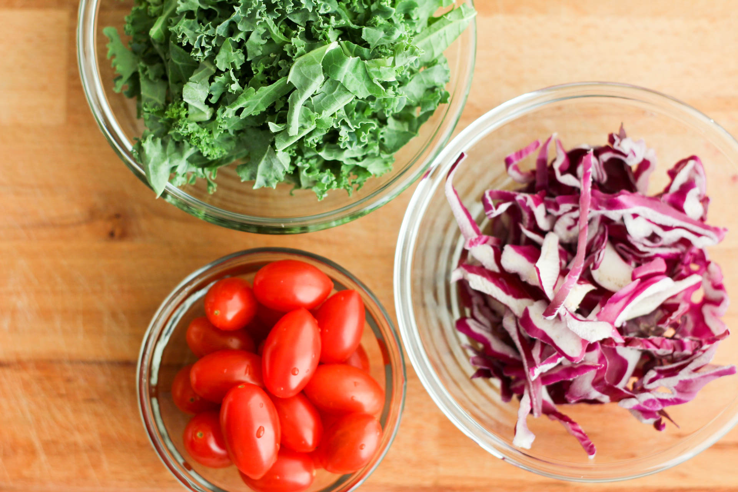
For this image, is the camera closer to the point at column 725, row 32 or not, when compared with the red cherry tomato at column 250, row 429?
no
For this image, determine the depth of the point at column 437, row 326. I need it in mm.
Its depth is about 308 mm.
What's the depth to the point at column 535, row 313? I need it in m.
0.276 m or so.
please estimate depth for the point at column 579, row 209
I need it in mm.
I'd estimate 282 mm.
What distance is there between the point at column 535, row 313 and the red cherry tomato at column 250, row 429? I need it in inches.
Approximately 4.3 in.
